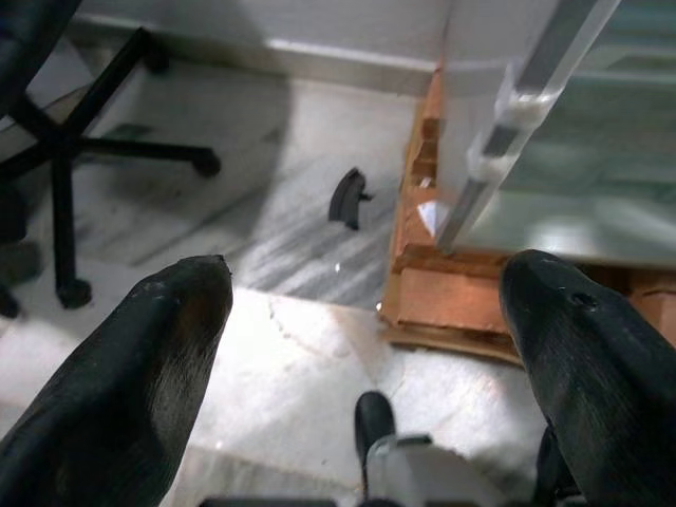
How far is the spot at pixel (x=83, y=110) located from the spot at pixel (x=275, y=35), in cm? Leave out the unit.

40.8

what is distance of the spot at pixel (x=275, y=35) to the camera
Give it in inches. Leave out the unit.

34.0

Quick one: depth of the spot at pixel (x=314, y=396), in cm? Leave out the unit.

72.9

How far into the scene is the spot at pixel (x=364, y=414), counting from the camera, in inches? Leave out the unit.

27.5

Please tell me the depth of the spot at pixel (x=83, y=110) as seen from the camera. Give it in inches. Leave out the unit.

33.4

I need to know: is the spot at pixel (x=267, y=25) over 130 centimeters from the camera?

No.

